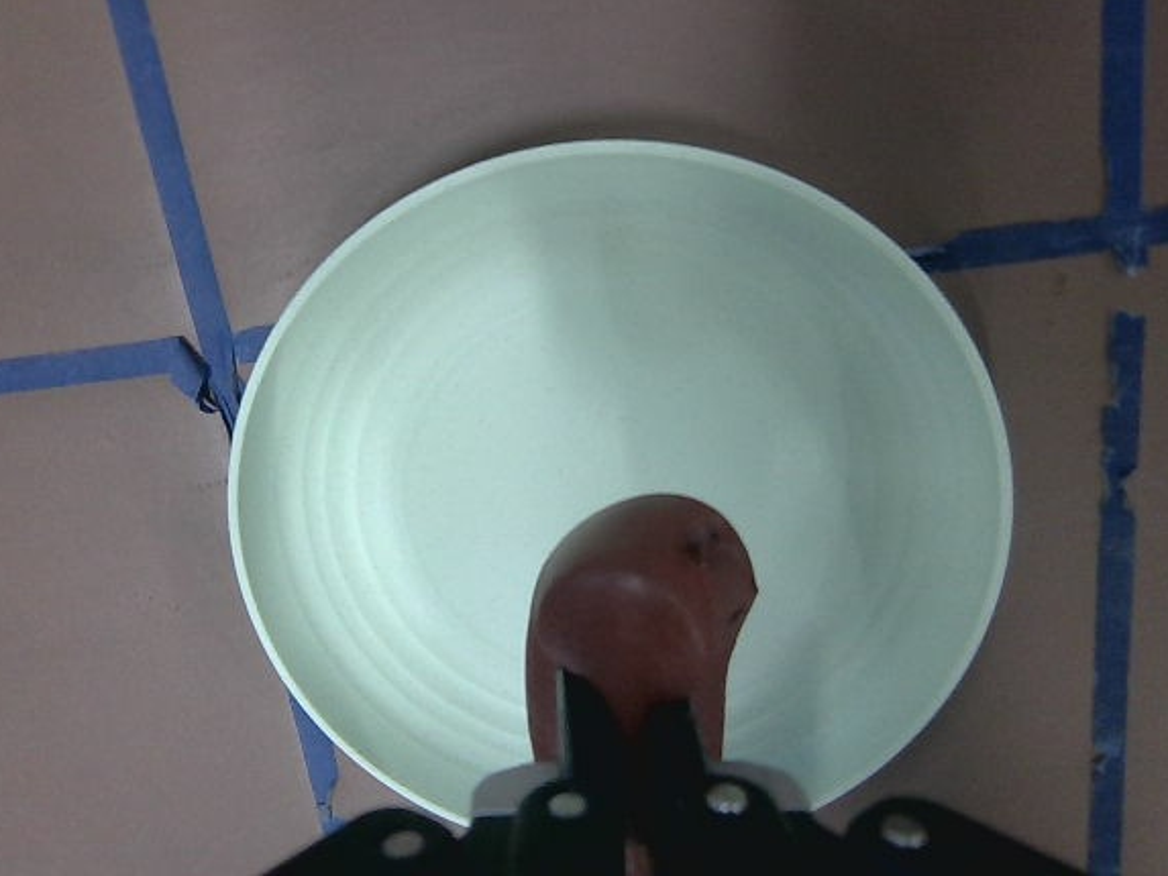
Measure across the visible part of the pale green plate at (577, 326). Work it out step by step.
Actual span ≈ 19.4 cm
Edge pixels: (231, 494), (1007, 459)
Apparent span = √((1007 - 231)² + (494 - 459)²) = 777 px
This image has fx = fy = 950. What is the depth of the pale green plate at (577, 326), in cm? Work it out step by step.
Depth = focal length × actual span / apparent span = 950 × 19.4 / 777 = 23.7 cm
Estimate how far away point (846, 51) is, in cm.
22.9
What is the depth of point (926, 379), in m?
0.233
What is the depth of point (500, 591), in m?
0.273
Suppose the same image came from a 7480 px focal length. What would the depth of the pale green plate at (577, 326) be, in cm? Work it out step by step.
Depth = focal length × actual span / apparent span = 7480 × 19.4 / 777 = 186.8 cm
